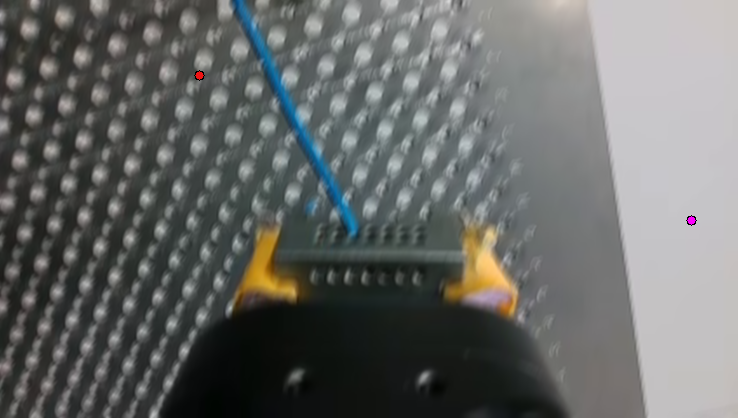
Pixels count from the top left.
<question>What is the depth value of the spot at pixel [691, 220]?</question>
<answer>Maybe 29.9 centimeters.</answer>
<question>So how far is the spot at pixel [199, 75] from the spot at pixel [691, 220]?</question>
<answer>It comes to 28.5 centimeters.</answer>
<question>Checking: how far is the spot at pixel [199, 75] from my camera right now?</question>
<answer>Depth: 27.4 centimeters.</answer>
